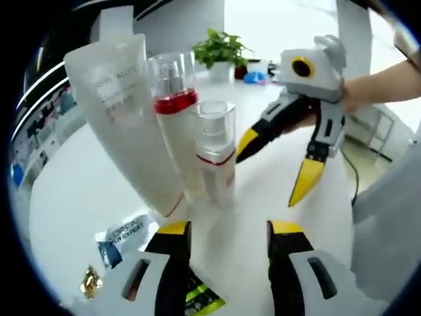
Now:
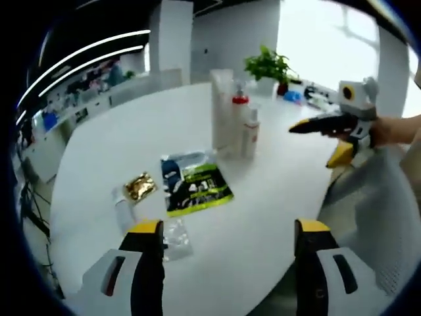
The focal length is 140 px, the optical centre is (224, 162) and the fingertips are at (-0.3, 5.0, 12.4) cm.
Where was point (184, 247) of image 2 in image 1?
out of view
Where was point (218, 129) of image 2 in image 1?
[141, 183]
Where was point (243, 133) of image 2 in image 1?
[202, 170]
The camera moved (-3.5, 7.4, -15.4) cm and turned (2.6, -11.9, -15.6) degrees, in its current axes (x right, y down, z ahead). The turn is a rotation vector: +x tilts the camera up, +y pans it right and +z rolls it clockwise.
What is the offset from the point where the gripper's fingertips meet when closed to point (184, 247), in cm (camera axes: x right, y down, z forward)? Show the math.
Same point in image 1: out of view, so can't triangulate
Estimated depth ~ 16.5 cm
Right of the camera ~ -5.6 cm
Down from the camera ~ 12.0 cm
Offset = (right, down, depth) - fingertips = (-5.6, 12.0, 16.5) - (-0.3, 5.0, 12.4) = (-5.3, 7.0, 4.1) cm
If I closed now, would that point be between the fingertips? no
